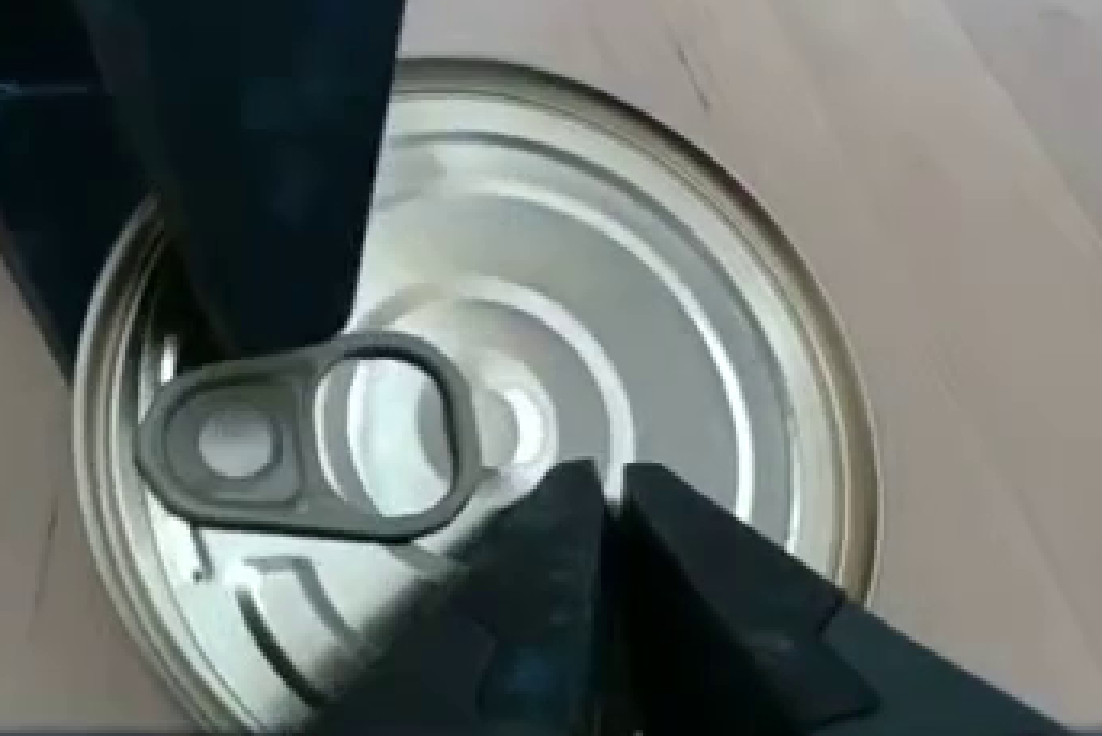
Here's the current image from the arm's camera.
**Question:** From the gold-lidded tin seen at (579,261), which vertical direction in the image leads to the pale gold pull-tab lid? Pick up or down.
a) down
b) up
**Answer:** a

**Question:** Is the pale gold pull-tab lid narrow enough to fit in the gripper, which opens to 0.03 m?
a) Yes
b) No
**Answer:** a

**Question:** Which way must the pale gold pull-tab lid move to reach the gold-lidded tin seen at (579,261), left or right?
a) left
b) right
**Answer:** b

